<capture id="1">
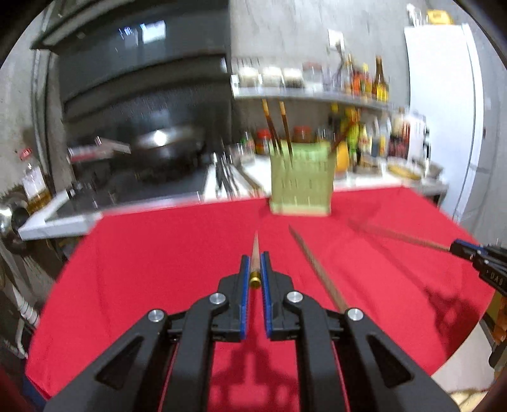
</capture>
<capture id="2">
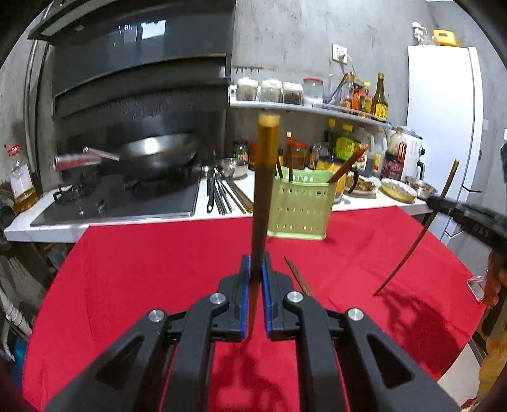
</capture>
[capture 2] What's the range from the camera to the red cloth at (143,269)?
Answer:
about 0.303 m
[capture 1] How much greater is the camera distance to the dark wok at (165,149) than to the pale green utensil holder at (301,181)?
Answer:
about 0.114 m
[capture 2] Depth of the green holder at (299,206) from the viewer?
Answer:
about 0.374 m
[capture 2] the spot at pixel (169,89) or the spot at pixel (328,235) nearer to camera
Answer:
the spot at pixel (328,235)
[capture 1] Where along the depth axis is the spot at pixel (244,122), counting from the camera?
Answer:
about 0.799 m
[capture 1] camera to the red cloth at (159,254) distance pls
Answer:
about 0.318 m
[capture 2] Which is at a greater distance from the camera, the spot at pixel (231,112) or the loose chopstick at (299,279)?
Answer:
the spot at pixel (231,112)
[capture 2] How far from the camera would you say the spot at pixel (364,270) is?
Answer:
about 0.321 m
